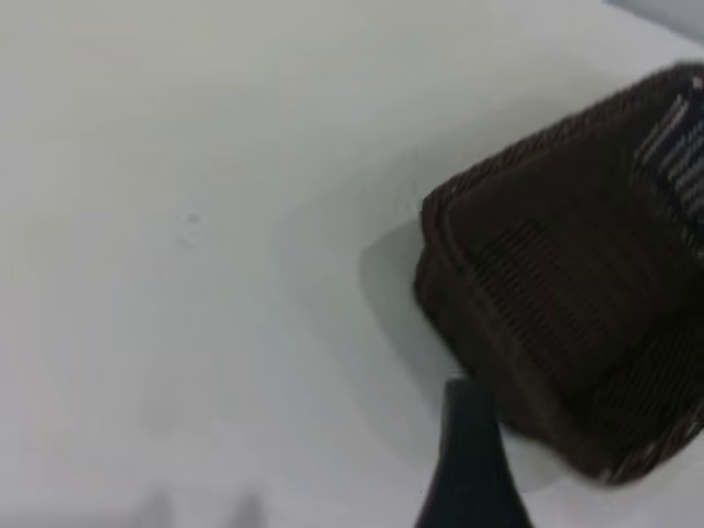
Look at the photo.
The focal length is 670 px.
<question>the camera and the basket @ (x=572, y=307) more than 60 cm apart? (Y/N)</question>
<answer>N</answer>
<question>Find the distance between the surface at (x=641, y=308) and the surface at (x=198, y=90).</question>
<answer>36.4 cm</answer>
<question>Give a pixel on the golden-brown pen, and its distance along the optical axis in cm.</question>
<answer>No golden-brown pen visible</answer>
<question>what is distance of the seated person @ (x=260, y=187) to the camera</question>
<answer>Not in view</answer>
